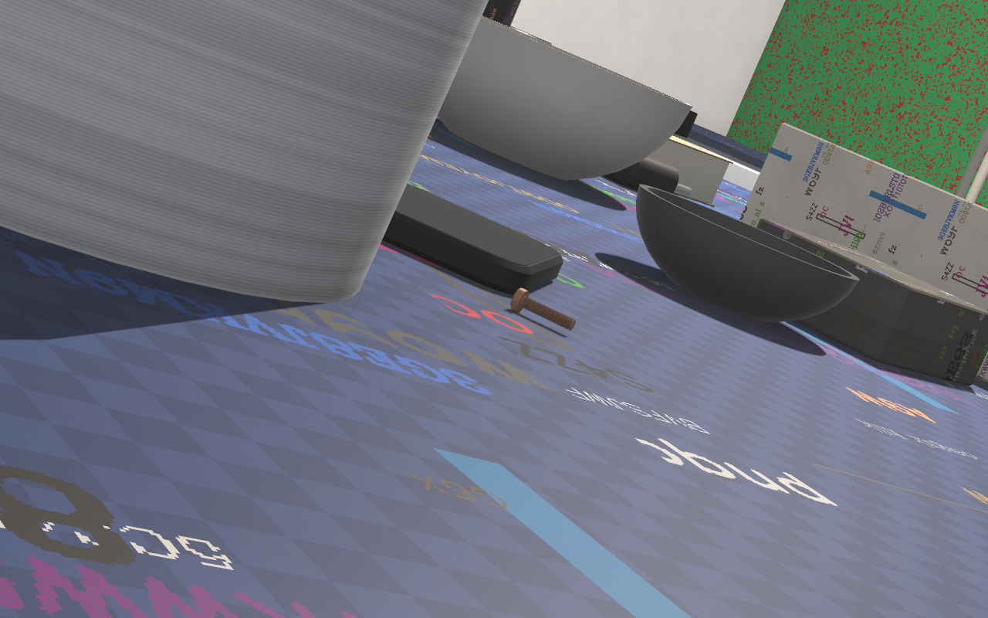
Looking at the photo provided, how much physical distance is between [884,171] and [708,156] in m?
0.392

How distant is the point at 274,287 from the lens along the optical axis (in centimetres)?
35.7

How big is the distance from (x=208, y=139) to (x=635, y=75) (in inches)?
139.08

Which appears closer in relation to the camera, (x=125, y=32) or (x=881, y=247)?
(x=125, y=32)

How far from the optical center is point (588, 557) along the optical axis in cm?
27.2

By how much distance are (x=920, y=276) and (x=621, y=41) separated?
2.982 metres

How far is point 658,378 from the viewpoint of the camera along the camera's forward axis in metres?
0.459

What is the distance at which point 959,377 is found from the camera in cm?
76.2

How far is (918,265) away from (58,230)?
0.576 metres

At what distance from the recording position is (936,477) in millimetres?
488

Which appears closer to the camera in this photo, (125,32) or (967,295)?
(125,32)

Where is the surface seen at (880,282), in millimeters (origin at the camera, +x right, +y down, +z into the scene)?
(144, -10, 716)

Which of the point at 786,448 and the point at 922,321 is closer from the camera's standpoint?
the point at 786,448

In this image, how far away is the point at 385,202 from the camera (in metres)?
0.383

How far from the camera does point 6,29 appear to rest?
1.032 feet

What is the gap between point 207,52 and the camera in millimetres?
326

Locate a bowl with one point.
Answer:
(736, 261)

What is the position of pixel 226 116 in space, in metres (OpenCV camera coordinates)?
(-0.046, -0.033, 0.333)
